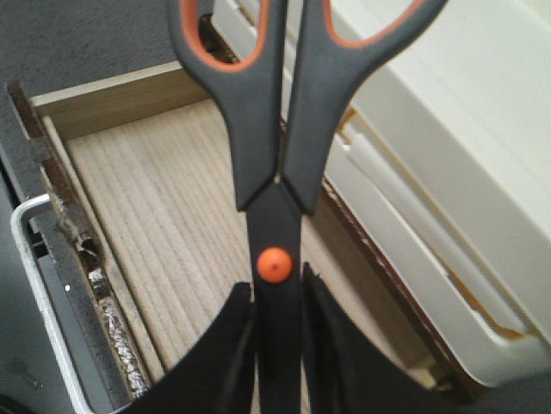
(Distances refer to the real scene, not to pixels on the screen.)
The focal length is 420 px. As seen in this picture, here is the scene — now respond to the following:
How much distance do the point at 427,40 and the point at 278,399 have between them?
20.9 centimetres

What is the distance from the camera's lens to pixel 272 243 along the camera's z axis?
10.3 centimetres

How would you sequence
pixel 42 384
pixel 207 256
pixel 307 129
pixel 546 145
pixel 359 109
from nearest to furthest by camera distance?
pixel 307 129
pixel 546 145
pixel 359 109
pixel 207 256
pixel 42 384

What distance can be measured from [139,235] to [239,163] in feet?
0.852

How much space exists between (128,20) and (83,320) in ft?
1.482

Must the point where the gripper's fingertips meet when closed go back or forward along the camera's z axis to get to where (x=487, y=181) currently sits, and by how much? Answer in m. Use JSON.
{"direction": "forward", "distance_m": 0.074}

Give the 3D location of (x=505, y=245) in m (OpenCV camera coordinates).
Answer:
(0.105, 0.022, 0.194)

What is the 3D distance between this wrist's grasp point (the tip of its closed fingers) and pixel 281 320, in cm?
0.9

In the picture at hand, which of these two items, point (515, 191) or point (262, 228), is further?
point (515, 191)

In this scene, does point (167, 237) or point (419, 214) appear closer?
point (419, 214)

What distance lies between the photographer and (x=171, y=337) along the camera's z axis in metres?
0.301

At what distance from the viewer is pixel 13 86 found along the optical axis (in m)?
0.306

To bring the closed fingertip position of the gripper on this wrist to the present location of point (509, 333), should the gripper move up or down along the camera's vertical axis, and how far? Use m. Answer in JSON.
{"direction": "down", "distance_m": 0.037}

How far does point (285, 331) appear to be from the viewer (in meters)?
0.108

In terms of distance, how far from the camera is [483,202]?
19.6 cm

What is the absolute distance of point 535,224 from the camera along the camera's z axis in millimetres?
179

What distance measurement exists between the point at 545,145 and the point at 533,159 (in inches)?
0.63

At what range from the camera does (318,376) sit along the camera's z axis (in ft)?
0.286

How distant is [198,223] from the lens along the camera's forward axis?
353 millimetres

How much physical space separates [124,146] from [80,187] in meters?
0.088

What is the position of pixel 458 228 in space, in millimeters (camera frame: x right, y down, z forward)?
(92, 16, 212)

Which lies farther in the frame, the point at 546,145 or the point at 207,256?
the point at 207,256

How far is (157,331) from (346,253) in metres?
0.167

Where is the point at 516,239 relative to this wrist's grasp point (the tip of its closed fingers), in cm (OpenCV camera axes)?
(10.4, -1.3, 7.2)

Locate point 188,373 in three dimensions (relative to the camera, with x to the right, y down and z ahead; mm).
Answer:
(-14, 30, 73)

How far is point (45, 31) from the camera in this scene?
54.5 centimetres

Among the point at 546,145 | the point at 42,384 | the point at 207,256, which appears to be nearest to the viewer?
the point at 546,145
